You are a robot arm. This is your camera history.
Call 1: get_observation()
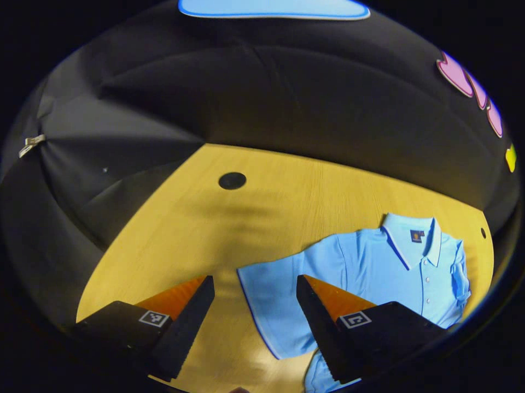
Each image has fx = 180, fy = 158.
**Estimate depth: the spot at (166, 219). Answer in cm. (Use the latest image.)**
24.9

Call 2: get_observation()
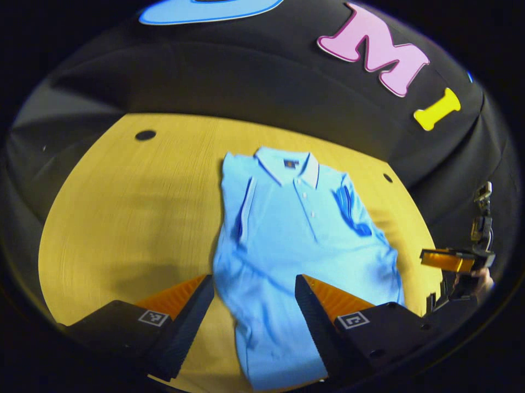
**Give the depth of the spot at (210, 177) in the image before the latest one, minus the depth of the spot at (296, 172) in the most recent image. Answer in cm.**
-6.0

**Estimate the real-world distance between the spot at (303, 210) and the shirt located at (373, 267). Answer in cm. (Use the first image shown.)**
14.8

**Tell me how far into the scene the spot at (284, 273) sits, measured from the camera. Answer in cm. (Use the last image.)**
22.2

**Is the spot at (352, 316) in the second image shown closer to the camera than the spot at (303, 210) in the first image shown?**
Yes

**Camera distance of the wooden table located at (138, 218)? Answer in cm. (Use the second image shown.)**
21.6

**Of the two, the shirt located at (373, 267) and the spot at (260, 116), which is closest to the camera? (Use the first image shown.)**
shirt located at (373, 267)

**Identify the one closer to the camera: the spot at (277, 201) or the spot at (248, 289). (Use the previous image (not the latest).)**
spot at (248, 289)

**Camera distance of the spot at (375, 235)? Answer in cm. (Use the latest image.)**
32.8

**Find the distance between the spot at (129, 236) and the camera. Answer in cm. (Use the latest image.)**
19.4

